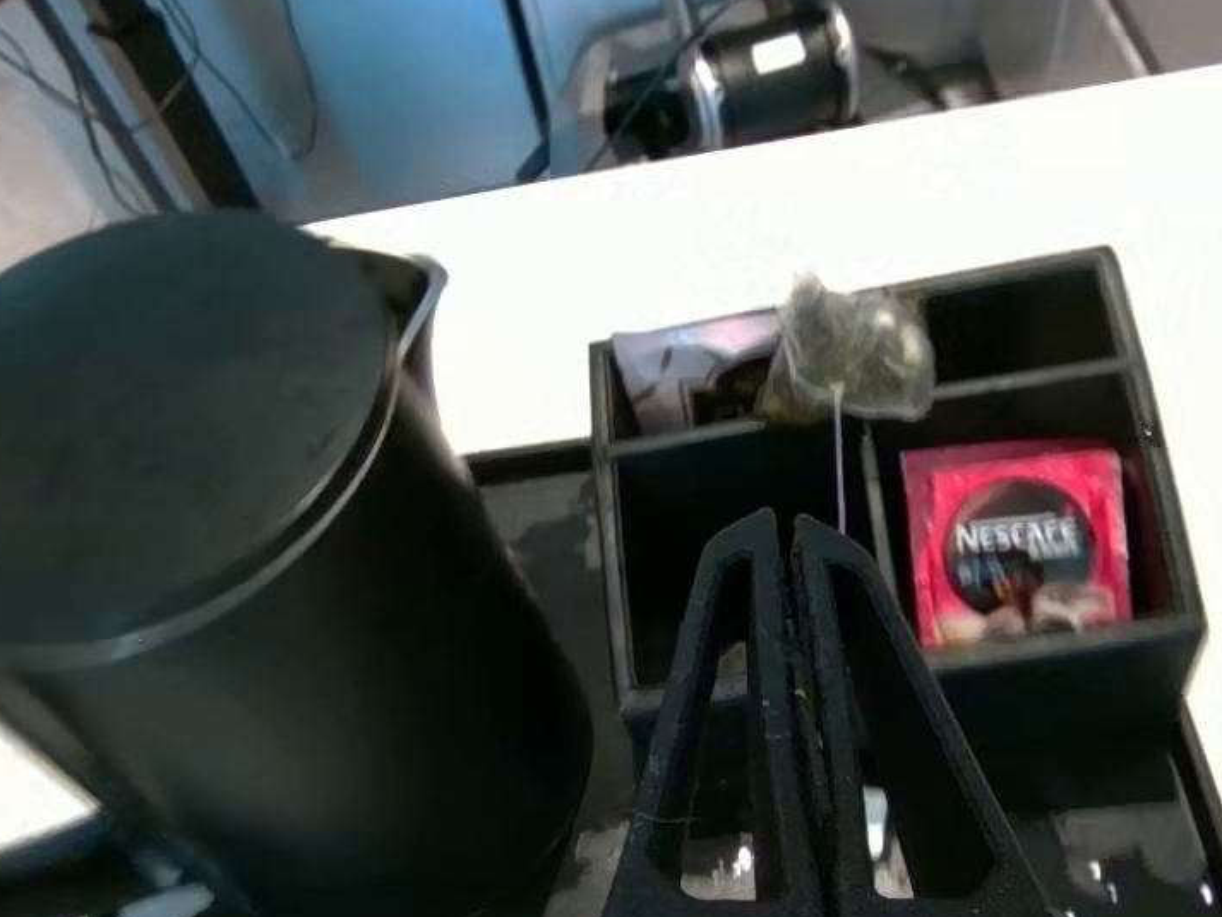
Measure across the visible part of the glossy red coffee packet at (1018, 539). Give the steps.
Real size: about 6.4 cm
Edge pixels: (912, 550), (1125, 528)
Size in the image = sqrt((1125 - 912)^2 + (550 - 528)^2) = 214 px
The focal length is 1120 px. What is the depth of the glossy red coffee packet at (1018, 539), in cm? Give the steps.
Depth = focal length * real size / size in the image = 1120 * 6.4 / 214 = 33.5 cm
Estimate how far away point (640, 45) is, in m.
1.643
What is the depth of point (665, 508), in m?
0.364
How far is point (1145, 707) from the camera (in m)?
0.338
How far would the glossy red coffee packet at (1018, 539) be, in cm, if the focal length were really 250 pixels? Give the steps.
Depth = focal length * real size / size in the image = 250 * 6.4 / 214 = 7.5 cm
